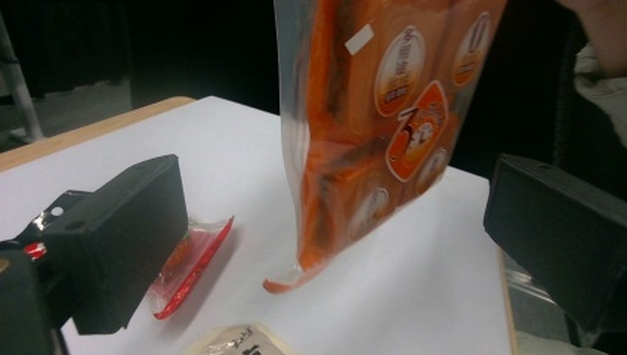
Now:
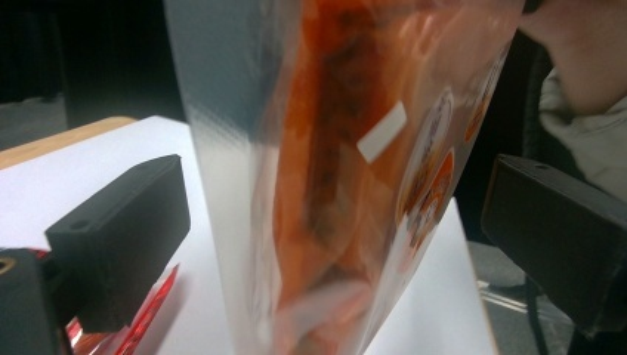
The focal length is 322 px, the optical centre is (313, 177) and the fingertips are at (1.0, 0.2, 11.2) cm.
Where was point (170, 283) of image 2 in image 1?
[227, 230]
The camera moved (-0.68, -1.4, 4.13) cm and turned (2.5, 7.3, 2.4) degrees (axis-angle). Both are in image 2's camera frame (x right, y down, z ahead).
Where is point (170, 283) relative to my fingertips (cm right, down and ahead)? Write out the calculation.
Match in image 1: (227, 230)
Lens distortion: small
With the camera's turn undone = (227, 230) rotated by (-2.5, -7.3, -2.4) degrees = (183, 252)
Shift in y = 252 - 283 = -31 px
Pixels from centre = 252 - 177 = 75 px
Depth = (focal length · move down - pixels from centre · move ahead) / shift = (322 · (-1.4) - 75 · 4.13) / (-31) = (-450.8 - 309.75) / (-31) = -760.55 / (-31) = 24.5 cm
Right of the camera = (x - centre x) · depth / focal length = (170 - 313) · 24.5 / 322 = -10.9 cm
Down from the camera = (y - centre y) · depth / focal length = (283 - 177) · 24.5 / 322 = 8.1 cm
From the fingertips = (right, down, depth) - fingertips = (-10.9, 8.1, 24.5) - (1.0, 0.2, 11.2) = (-11.9, 7.9, 13.3) cm
Between the fingers? no
